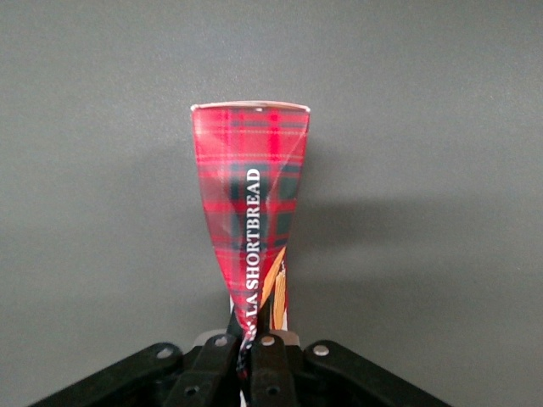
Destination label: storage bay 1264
what depth is point (114, 142) at
Give it in inches. Use a full sentence.
Measured from the camera, point (114, 142) is 8.6 inches away.
ok so point (40, 57) and point (426, 372), which one is further away from the camera in this shot
Use a full sentence.
Between point (40, 57) and point (426, 372), the object deeper in the scene is point (426, 372).
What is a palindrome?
A palindrome is a word or phrase that reads the same forwards and backwards.
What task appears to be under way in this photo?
A gripper appears to be grasping or handling a packaged item in front of a plain grey surface.
Estimate the camera's range to the red cookie box at pixel (252, 213). Give it in inches. Use a full sentence.
The estimated depth of the red cookie box at pixel (252, 213) from the camera is 4.4 inches.
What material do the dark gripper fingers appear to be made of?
They appear to be made of black plastic or dark-coated metal, fastened with metal screws.
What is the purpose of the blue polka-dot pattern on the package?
The package does not have blue polka dots; it has a mainly red plaid pattern.
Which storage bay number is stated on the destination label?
Storage bay 1264
